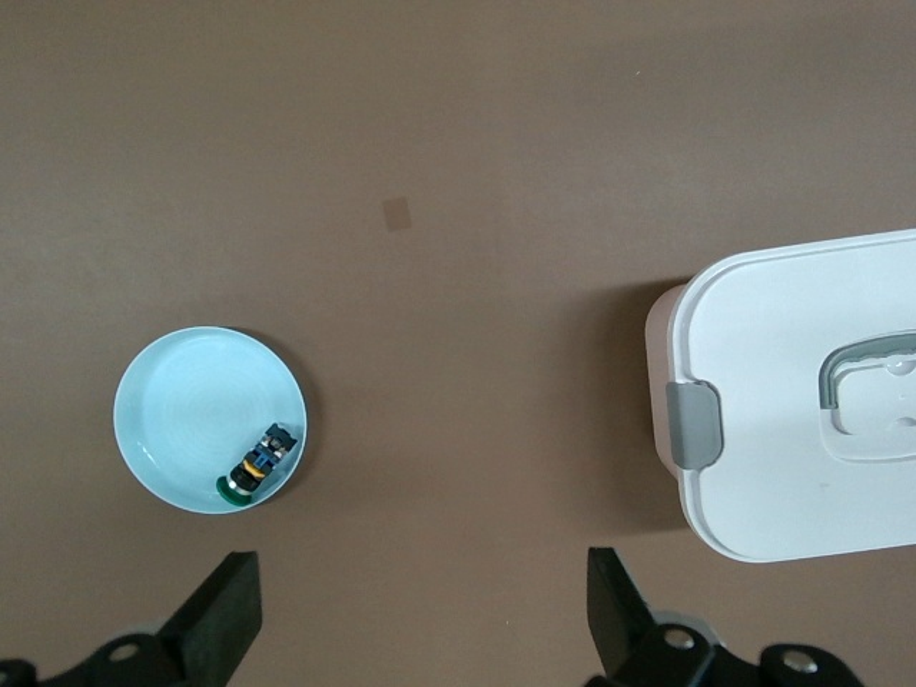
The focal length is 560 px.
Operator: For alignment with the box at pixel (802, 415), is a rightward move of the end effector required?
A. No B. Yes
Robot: B.
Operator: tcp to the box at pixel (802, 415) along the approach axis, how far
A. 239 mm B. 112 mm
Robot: A.
